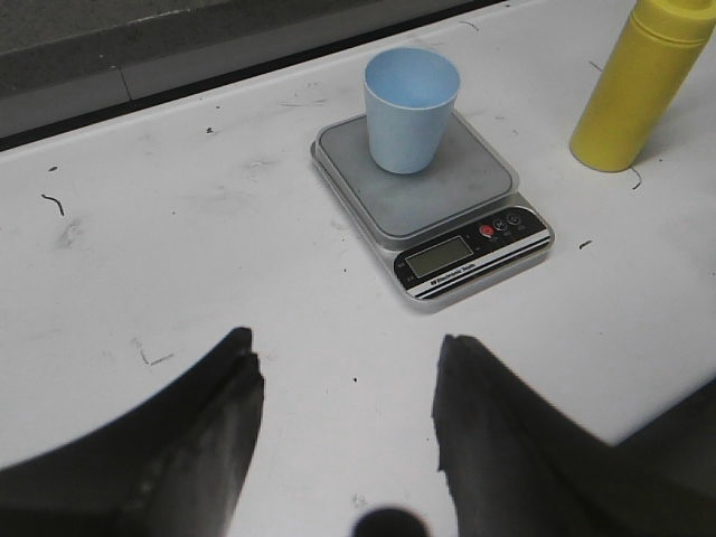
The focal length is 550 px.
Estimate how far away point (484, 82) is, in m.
0.620
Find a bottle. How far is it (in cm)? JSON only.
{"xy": [665, 36], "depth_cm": 42.4}
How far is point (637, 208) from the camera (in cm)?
51.5
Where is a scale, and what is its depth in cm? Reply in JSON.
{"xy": [451, 228], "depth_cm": 46.3}
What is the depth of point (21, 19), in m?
0.490
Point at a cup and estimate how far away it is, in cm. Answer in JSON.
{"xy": [411, 84], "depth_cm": 45.8}
